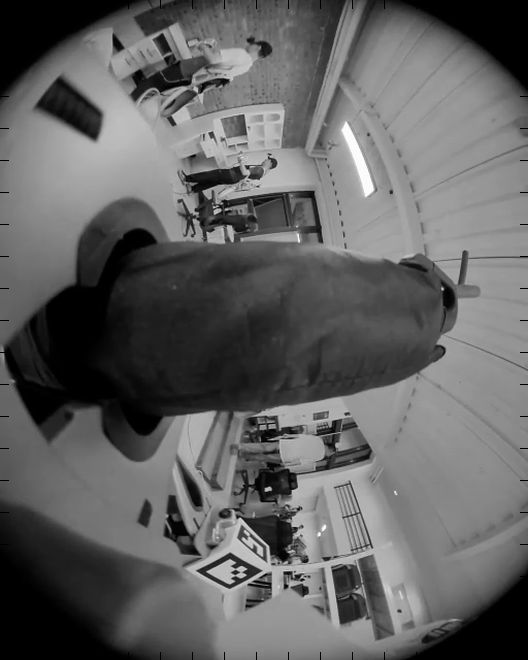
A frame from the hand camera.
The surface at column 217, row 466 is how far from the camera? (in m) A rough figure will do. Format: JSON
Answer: {"value_m": 1.7}
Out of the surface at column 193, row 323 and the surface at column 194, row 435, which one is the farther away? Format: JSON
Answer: {"value": "surface at column 194, row 435"}
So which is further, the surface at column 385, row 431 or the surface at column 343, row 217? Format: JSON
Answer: {"value": "surface at column 343, row 217"}
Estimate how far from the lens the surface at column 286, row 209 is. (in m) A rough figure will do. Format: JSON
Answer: {"value_m": 2.8}
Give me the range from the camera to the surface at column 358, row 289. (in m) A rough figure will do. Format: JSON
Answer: {"value_m": 0.1}
